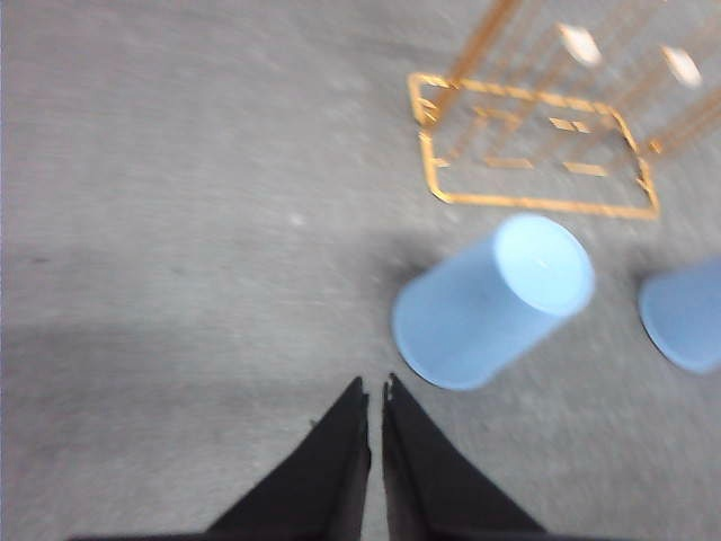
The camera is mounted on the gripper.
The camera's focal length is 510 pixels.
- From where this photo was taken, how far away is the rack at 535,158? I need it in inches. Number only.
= 18.1
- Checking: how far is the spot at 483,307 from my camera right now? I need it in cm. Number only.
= 26.8
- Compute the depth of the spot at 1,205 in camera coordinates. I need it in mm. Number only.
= 298
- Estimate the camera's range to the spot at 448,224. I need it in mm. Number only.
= 397
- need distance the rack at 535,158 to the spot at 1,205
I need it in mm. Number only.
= 400
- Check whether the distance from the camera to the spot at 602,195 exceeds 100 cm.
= nope
